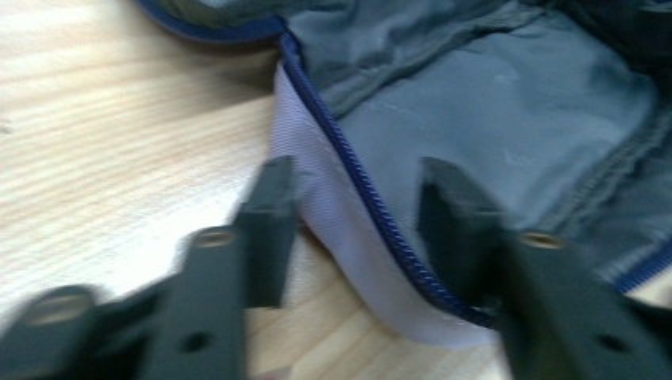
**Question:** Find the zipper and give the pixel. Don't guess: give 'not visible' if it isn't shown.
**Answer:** [349, 163]

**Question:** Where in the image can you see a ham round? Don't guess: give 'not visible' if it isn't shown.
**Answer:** not visible

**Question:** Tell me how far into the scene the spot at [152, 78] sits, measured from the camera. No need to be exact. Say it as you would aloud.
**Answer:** Thirteen centimetres.

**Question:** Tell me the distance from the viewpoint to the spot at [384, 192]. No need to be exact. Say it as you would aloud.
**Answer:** Twelve centimetres.

